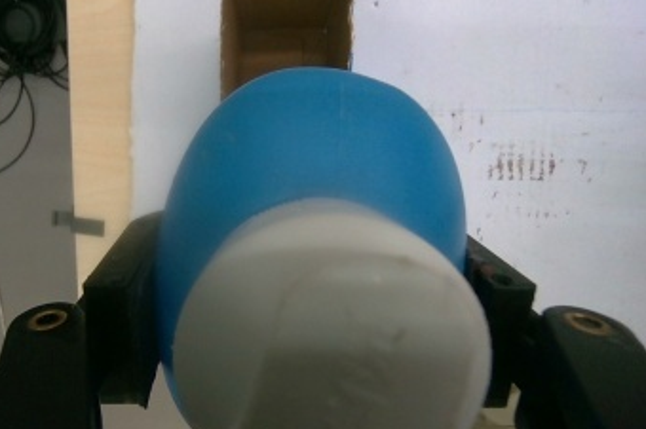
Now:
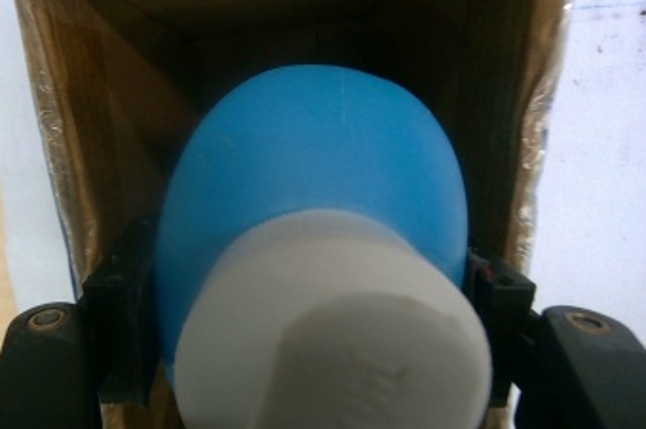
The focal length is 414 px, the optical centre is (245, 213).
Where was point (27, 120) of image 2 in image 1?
[153, 146]
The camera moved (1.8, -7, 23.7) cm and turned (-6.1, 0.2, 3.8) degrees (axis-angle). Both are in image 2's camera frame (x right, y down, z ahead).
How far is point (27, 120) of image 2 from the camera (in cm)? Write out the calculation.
Same point in image 1: (153, 146)
Lens distortion: small
With the camera's turn undone = (153, 146) rotated by (6.1, -0.2, -3.8) degrees = (144, 106)
Parallax in x = 144 - 27 = 117 px
Pixels from centre = 144 - 245 = -101 px
Depth = (focal length · move right - pixels from centre · move ahead) / parallax = (414 · 1.8 - (-101) · 23.7) / 117 = (745.2 - (-2393.7)) / 117 = 3138.9 / 117 = 26.8 cm
